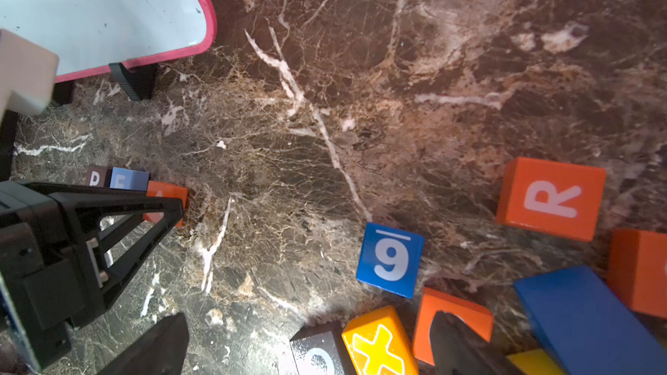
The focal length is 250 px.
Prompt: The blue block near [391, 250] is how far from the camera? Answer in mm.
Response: 131 millimeters

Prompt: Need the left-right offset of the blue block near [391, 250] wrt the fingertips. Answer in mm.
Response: Right 45 millimeters

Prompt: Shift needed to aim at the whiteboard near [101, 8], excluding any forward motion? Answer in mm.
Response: Left 151 millimeters, then up 114 millimeters

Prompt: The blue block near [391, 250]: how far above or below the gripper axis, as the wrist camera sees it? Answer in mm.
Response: Up 1 millimeter

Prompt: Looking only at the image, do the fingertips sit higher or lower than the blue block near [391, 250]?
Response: Lower

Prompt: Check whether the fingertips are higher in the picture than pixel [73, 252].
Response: No

